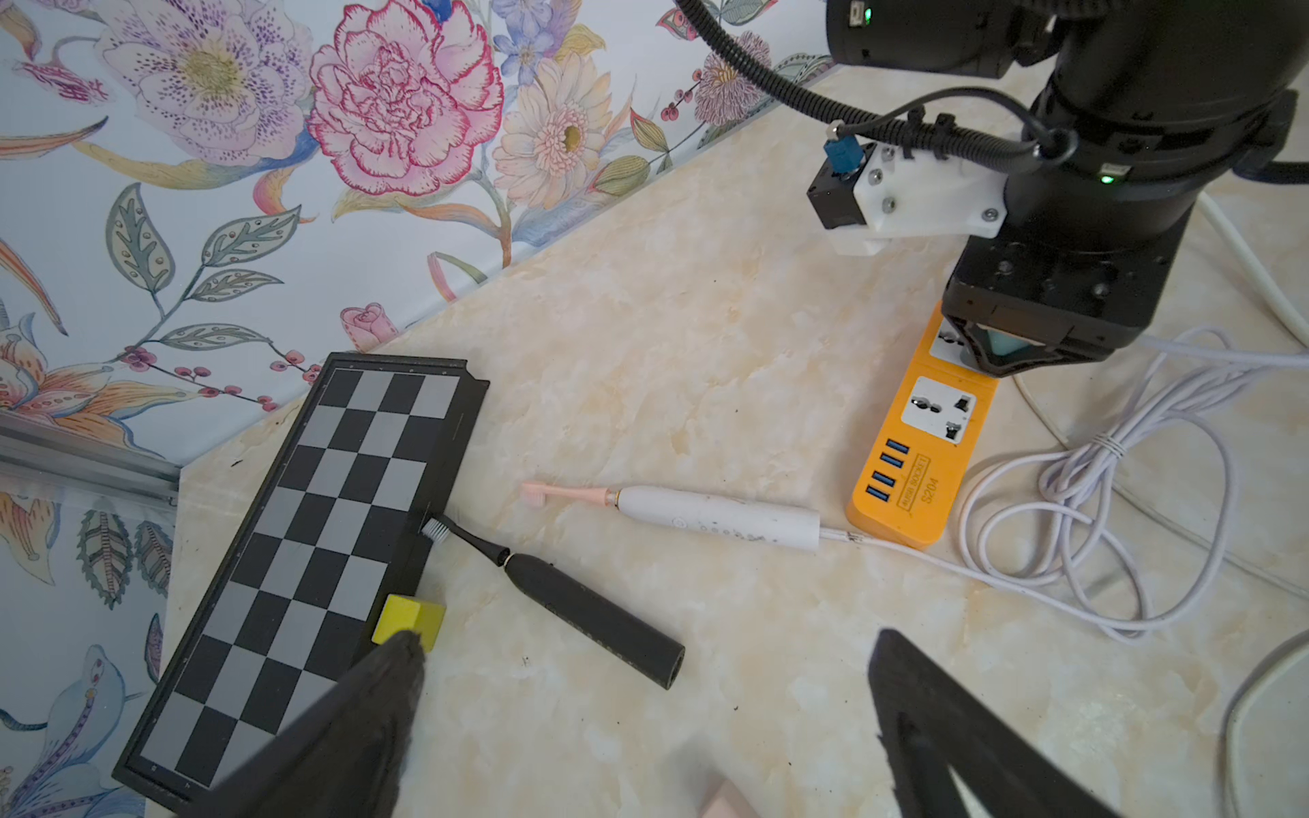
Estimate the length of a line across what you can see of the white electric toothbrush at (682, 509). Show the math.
Actual span ≈ 21.5 cm
Endpoints: (522, 484), (819, 532)
Apparent span = √((819 - 522)² + (532 - 484)²) = 301 px
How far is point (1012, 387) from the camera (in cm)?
30.5
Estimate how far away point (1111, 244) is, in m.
0.18
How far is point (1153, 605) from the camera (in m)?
0.24
